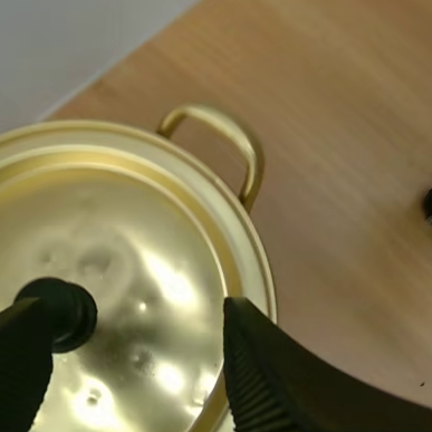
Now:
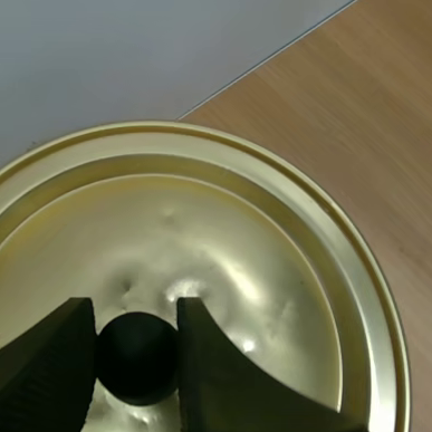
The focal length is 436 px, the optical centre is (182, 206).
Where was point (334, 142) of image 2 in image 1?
[335, 36]
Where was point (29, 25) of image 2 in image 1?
out of view
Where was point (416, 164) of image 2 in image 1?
out of view
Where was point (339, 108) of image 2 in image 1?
out of view
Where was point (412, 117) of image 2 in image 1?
out of view
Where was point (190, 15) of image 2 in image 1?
out of view
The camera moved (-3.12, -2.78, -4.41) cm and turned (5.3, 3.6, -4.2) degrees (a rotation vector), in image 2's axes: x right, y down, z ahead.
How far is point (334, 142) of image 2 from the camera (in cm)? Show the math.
Match in image 1: (335, 36)
Lens distortion: small
Without the rotation = (335, 36) rotated by (-5.3, -3.6, 4.2) degrees = (311, 94)
Parallax in y = 94 − 142 = -48 px
Pixels from centre = 94 − 206 = -112 px
Depth = (focal length × move down − pixels from centre × move ahead) / parallax = (436 × (-2.78) − (-112) × (-4.41)) / (-48) = (-1212.08 − 493.92) / (-48) = -1706 / (-48) = 35.5 cm
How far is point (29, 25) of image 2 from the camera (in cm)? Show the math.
Match in image 1: out of view, so can't triangulate
Depth ≈ 16.8 cm
